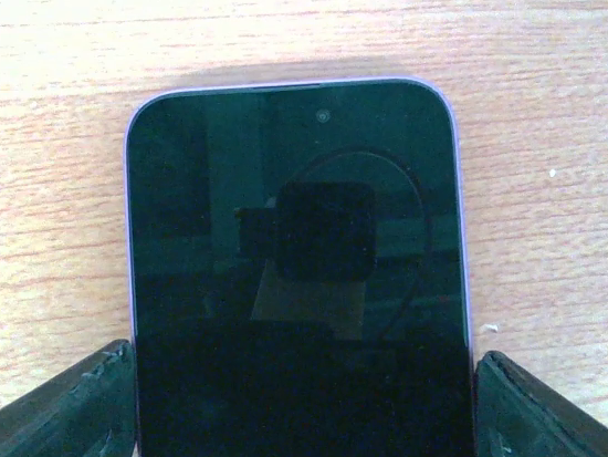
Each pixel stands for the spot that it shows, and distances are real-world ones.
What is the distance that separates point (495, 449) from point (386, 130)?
6.7cm

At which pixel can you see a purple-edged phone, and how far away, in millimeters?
[296, 287], 89 millimeters

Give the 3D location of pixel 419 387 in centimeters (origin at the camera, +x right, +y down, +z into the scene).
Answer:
(2.4, 3.3, 8.9)

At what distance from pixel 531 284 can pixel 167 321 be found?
8.3cm

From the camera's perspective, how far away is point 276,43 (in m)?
0.10

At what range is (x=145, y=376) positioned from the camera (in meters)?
0.09

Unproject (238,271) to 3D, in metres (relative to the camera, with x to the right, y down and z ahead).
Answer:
(-0.014, 0.009, 0.089)

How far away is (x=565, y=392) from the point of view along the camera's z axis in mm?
102

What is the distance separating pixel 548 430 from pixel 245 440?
0.06 meters

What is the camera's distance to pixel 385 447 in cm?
8.9

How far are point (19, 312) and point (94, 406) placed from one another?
0.124 feet

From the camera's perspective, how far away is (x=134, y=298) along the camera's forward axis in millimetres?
90

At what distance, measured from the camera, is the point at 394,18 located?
10.3 cm

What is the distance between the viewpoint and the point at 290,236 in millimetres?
89

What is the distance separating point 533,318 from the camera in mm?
102
